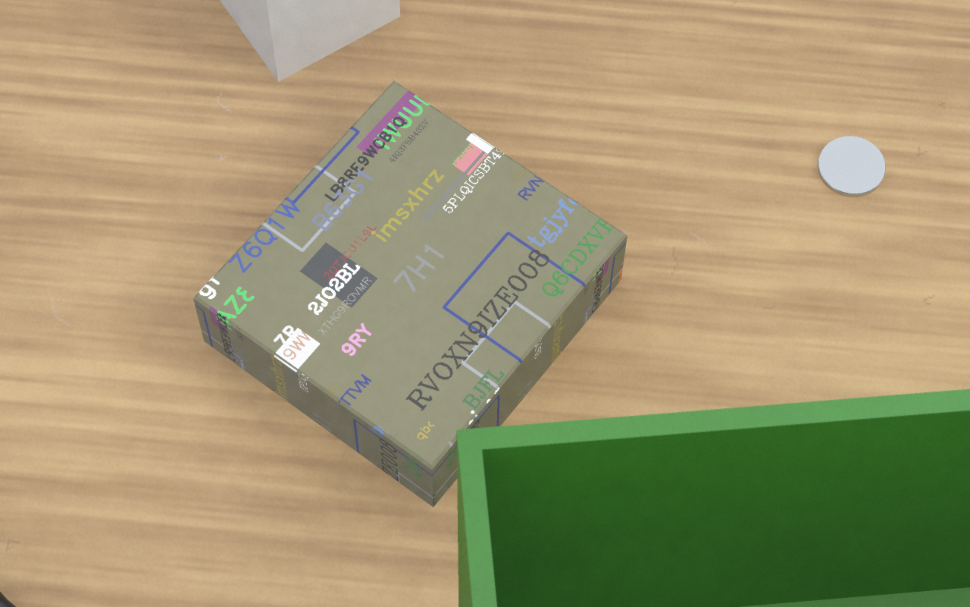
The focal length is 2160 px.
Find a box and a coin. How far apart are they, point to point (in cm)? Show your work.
Box: at (411, 288), depth: about 55.9 cm
Coin: at (851, 166), depth: about 60.5 cm
Offset across the image: about 12.6 cm
Depth offset = 60.5 - 55.9 = 4.6 cm
Distance = sqrt(offset across the image^2 + depth offset^2) = sqrt(12.6^2 + 4.6^2) = 13.4 cm
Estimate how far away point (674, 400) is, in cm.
57.5
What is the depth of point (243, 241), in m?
0.595
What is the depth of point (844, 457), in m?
0.461
